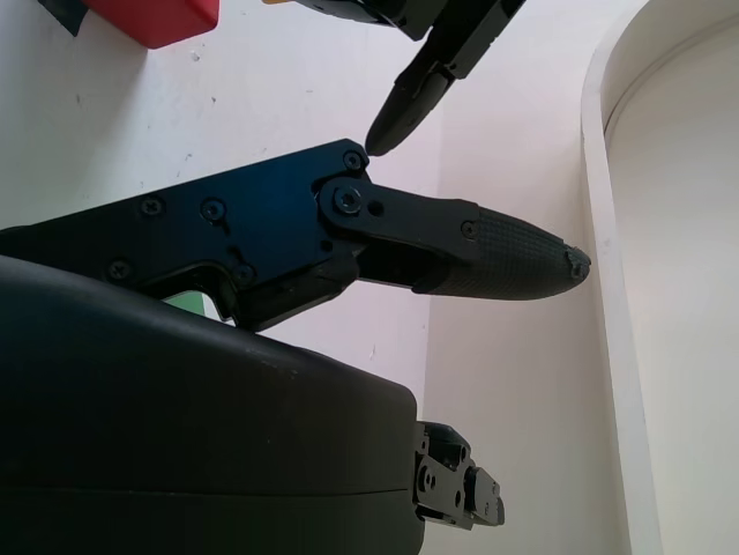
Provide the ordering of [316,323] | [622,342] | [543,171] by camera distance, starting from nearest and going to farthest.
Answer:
[316,323] < [622,342] < [543,171]

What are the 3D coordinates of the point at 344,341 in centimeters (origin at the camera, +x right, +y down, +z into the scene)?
(-3.5, 6.3, 45.7)

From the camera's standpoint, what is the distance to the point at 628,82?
94.6 centimetres

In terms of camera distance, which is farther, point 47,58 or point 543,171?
point 543,171

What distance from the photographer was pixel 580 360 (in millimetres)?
745

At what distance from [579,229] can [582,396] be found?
0.36 metres

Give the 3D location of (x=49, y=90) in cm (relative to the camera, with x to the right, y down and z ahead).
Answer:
(-14.1, -8.0, 19.2)

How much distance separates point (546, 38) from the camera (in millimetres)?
1063

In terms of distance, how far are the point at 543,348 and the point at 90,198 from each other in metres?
0.71

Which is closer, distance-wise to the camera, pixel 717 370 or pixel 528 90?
pixel 717 370

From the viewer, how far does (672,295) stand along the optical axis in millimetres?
764

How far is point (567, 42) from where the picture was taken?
1.05 m

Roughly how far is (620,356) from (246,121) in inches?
22.53

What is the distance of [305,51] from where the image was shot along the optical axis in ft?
1.32

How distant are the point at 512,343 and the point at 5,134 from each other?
0.73m

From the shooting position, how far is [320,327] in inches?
16.23

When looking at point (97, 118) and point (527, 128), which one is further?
point (527, 128)

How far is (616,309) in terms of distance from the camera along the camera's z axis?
2.156ft

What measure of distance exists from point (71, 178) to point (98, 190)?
1.3cm

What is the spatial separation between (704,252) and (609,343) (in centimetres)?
29.3

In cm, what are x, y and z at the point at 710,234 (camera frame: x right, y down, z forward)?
(56.6, -7.6, 76.7)

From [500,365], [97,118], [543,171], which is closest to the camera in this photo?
[97,118]

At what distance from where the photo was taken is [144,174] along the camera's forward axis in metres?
0.24
